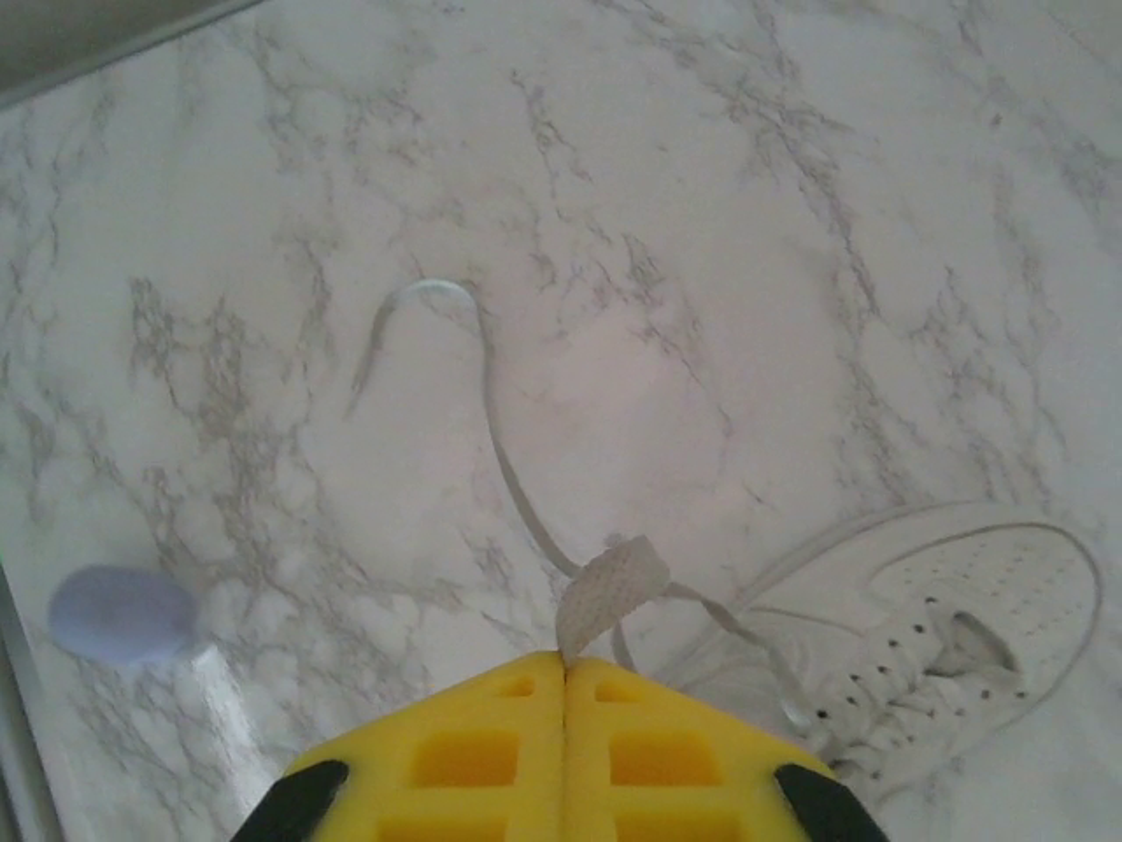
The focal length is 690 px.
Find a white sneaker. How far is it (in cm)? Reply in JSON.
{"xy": [924, 627], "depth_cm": 26.6}
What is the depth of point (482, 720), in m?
0.073
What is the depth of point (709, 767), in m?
0.068
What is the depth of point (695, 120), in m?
0.427
